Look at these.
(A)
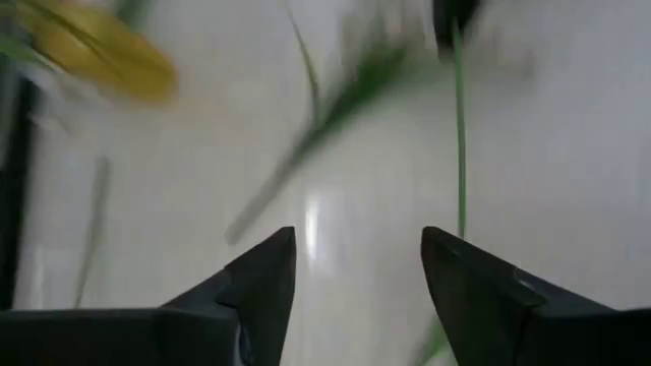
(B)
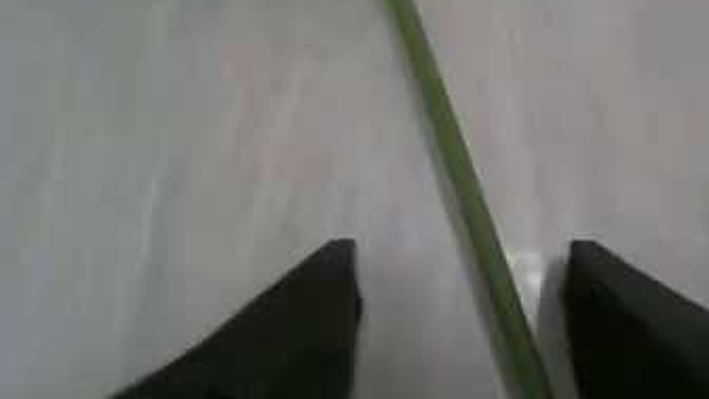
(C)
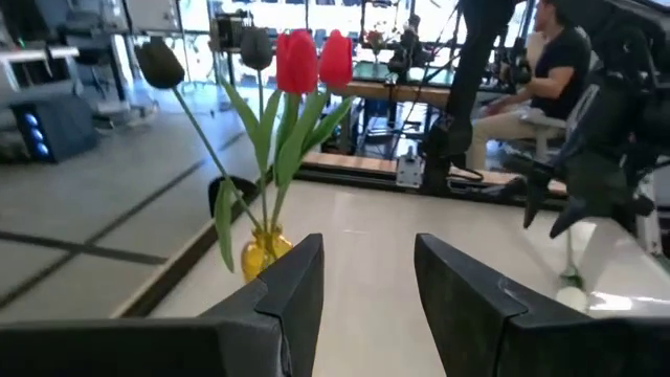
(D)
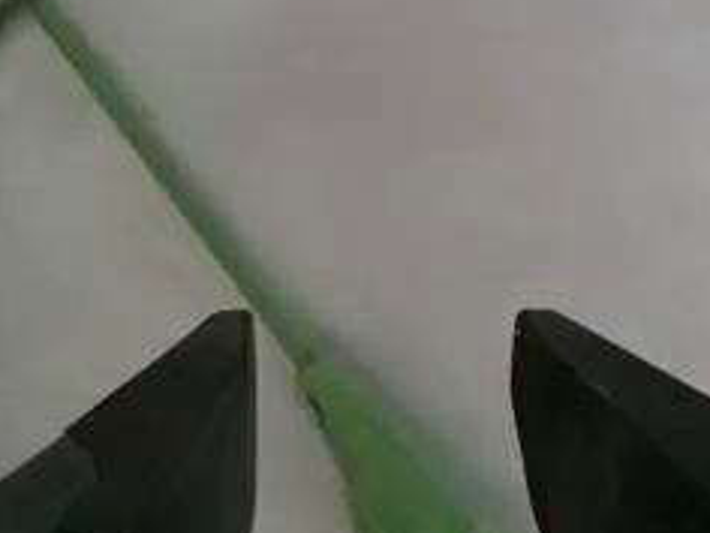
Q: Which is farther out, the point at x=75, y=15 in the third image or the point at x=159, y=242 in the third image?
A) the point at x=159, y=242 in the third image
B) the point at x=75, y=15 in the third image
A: B
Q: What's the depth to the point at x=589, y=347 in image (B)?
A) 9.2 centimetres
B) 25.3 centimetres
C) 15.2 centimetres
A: A
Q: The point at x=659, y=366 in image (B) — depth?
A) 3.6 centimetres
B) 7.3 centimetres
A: B
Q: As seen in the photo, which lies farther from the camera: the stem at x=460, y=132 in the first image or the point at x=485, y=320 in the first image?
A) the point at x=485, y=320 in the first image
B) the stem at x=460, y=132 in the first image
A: B
